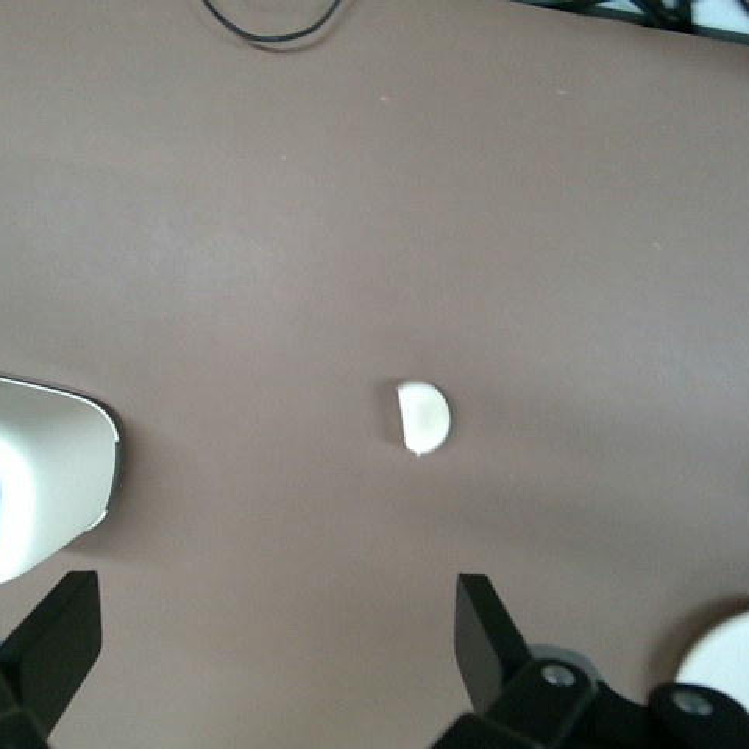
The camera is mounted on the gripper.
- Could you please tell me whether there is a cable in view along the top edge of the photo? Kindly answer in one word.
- Yes
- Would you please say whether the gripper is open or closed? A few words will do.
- The gripper is open.
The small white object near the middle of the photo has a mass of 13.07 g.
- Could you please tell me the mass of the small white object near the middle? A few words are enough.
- 13.07 g
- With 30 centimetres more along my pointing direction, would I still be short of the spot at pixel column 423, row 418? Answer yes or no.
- yes
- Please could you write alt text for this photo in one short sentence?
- A small white half-round object lies on a plain brownish surface beyond a black gripper.
